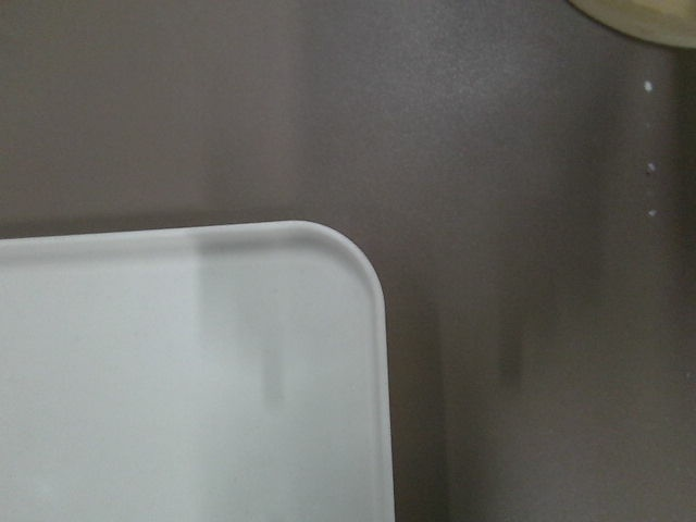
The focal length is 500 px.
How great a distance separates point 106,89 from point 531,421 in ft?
0.725

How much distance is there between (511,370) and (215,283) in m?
0.122

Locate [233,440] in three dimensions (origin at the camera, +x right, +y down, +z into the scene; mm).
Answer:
(-48, 75, 208)

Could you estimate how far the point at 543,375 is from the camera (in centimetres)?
18.9

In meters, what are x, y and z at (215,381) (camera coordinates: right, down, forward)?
(-0.055, 0.051, 0.209)

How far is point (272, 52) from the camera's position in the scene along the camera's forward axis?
20.5cm

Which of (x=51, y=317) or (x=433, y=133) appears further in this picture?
(x=51, y=317)

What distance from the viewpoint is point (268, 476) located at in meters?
0.205

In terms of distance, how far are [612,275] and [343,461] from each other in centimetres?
12.5

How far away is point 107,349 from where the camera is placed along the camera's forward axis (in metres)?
0.216

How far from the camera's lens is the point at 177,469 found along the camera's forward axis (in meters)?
0.211

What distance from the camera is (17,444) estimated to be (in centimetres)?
22.3

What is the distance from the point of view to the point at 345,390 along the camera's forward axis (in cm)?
20.0

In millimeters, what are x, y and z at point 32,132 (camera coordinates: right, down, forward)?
(-140, -56, 222)

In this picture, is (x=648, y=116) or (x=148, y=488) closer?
(x=648, y=116)

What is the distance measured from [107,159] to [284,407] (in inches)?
5.11

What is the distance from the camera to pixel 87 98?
0.714ft

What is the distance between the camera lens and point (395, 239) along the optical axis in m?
0.198

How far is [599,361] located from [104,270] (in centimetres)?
20.2

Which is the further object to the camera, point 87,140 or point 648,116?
point 87,140

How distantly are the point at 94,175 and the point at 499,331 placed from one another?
0.181 m
